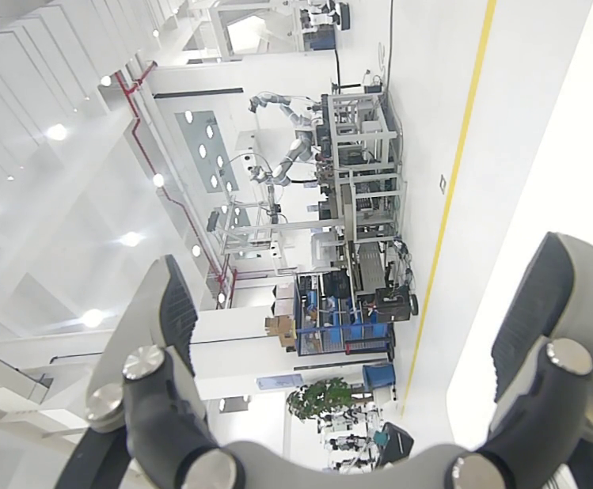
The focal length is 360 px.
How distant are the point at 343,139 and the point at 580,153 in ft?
12.636

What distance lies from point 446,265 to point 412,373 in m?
2.152

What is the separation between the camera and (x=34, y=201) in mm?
4152

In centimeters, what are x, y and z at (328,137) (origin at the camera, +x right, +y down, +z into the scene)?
(40.9, -124.8, 404.3)

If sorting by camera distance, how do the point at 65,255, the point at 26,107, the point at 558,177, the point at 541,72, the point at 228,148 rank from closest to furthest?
the point at 558,177
the point at 541,72
the point at 26,107
the point at 65,255
the point at 228,148

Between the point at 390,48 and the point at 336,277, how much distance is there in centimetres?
316.8

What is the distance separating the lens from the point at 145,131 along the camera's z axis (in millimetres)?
5620

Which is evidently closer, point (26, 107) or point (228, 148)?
point (26, 107)

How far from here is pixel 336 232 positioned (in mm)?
4876

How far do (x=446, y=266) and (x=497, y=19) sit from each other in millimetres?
1789

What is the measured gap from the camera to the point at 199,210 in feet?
22.095

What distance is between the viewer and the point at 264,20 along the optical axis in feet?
16.229

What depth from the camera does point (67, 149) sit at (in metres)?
4.521

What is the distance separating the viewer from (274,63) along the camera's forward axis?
528.8cm

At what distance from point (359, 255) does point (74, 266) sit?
11.647 feet

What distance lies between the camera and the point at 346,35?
5025mm

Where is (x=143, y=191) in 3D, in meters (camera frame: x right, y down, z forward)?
(-2.270, -0.821, 5.785)

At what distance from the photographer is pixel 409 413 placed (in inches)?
186.31

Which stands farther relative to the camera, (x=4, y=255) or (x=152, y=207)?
(x=152, y=207)

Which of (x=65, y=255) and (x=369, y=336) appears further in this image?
(x=369, y=336)

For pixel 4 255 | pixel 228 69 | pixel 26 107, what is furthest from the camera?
pixel 228 69

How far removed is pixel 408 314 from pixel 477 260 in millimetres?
2116

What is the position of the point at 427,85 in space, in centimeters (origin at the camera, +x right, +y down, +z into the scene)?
(113.2, -136.4, 283.4)
